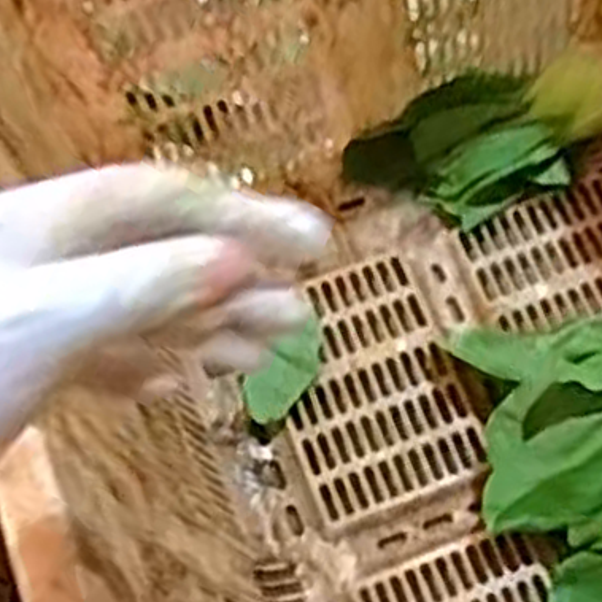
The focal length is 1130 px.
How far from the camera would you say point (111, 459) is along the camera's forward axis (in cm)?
55.7

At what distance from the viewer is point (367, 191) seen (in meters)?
0.90

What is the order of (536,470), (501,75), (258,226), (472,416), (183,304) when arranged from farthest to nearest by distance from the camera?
(501,75), (472,416), (536,470), (258,226), (183,304)

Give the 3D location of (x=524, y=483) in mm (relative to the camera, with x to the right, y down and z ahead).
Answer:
(142, 116, 707)

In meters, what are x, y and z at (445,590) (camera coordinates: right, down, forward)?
(0.094, 0.191, 0.730)

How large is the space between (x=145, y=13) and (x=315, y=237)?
0.44 metres

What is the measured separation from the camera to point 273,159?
0.89 metres

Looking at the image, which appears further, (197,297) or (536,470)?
(536,470)

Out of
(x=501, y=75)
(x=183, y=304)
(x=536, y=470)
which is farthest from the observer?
(x=501, y=75)

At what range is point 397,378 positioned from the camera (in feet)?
2.65

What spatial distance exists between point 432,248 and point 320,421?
16.4 centimetres

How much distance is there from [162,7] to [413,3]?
172 mm

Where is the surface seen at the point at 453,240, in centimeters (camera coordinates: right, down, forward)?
(11.5, -4.5, 85.7)

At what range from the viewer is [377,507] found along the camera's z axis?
768 mm

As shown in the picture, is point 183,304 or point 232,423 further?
point 232,423

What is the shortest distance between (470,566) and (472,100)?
1.181ft

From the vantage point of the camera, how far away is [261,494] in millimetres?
789

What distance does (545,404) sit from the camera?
28.90 inches

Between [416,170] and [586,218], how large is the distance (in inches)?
5.33

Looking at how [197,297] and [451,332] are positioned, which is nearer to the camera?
[197,297]

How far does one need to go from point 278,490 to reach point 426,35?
336mm

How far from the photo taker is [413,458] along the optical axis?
0.78m

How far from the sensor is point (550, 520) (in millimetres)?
695
